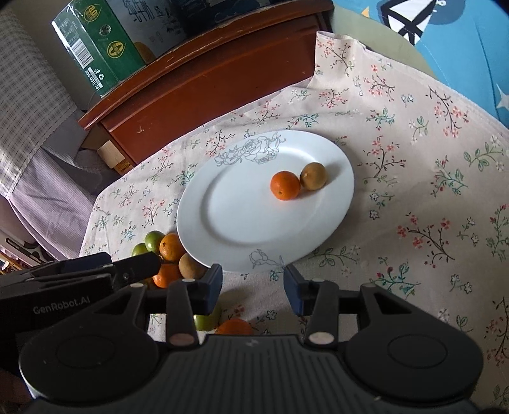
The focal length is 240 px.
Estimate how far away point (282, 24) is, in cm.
28.7
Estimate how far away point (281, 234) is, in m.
0.223
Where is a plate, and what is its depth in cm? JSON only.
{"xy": [197, 229], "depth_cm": 26.1}
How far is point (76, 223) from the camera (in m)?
0.567
